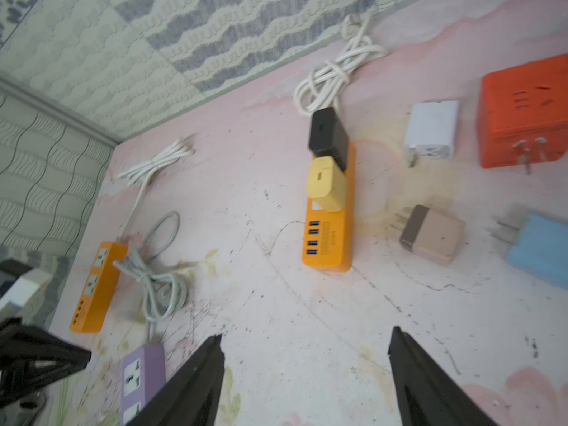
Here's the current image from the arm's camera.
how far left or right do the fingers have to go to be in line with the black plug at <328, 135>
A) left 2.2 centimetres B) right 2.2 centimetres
B
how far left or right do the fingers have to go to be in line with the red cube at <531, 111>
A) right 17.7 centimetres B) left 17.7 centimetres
A
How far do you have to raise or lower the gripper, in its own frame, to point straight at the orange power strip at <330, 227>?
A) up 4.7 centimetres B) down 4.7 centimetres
B
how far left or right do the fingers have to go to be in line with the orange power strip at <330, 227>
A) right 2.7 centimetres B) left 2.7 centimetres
A
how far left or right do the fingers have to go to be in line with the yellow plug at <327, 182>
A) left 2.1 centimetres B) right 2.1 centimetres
B
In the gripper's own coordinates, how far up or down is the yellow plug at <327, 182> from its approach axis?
Up 0.5 centimetres.
